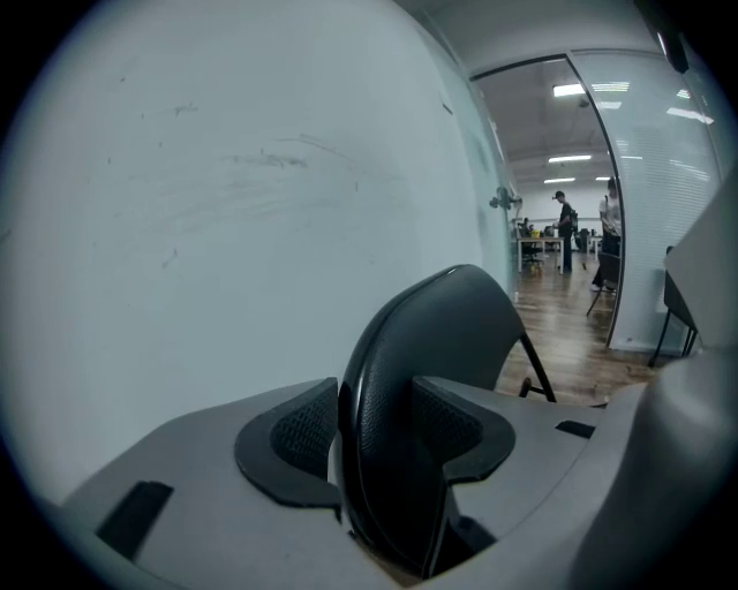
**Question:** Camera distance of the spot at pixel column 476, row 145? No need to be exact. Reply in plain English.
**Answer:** I'd say 0.71 metres.

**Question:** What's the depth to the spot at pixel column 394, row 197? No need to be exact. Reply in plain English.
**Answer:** It's about 0.30 metres away.

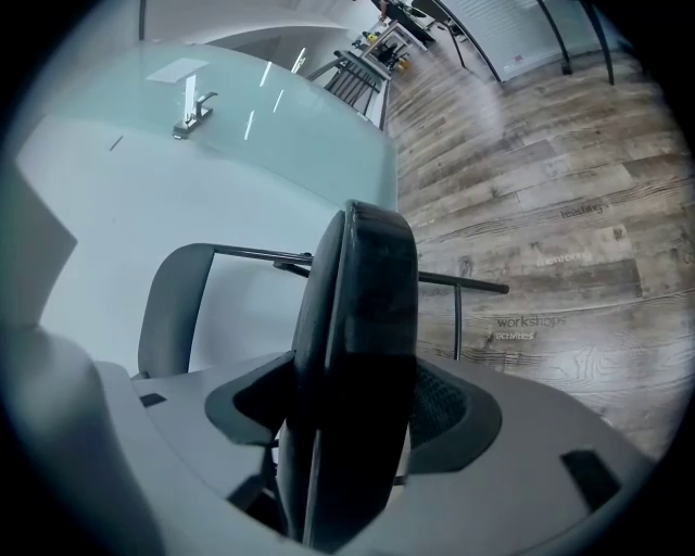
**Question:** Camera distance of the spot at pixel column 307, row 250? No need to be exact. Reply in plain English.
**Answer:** I'd say 0.66 metres.

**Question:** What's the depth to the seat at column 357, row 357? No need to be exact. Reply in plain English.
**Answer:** It's about 0.08 metres away.

